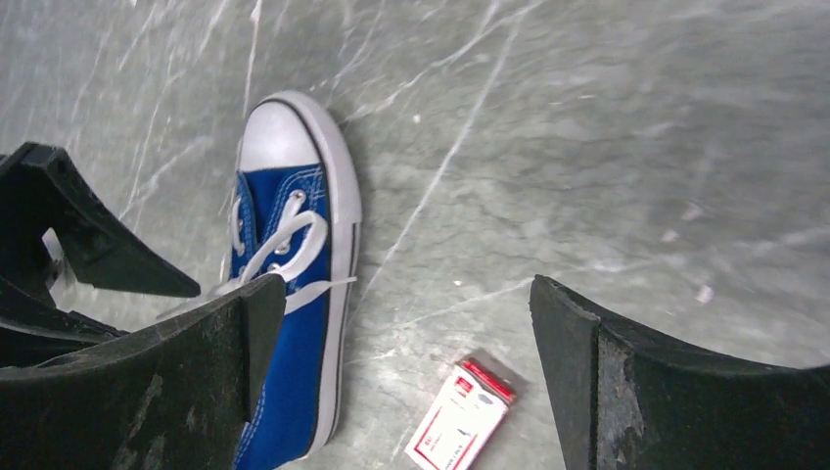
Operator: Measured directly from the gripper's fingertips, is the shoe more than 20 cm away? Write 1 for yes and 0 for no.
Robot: 0
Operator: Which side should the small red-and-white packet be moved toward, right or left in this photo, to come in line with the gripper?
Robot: left
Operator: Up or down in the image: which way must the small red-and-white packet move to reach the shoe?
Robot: up
